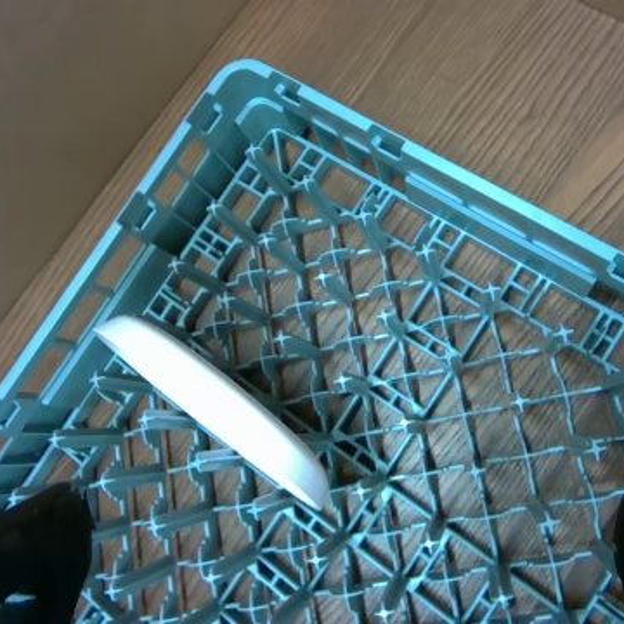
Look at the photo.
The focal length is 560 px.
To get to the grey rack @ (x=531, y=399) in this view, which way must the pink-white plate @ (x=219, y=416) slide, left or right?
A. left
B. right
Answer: B
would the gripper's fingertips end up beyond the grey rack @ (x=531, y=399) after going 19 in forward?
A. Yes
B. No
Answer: A
